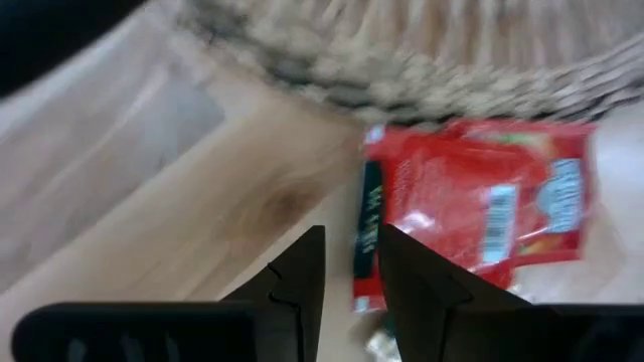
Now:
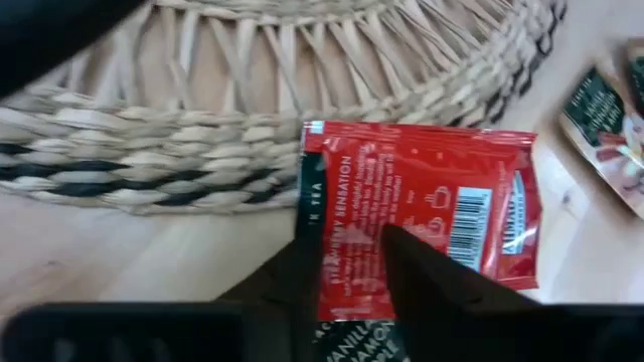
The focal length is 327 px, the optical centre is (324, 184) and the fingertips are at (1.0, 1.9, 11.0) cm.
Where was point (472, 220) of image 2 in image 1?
[503, 212]
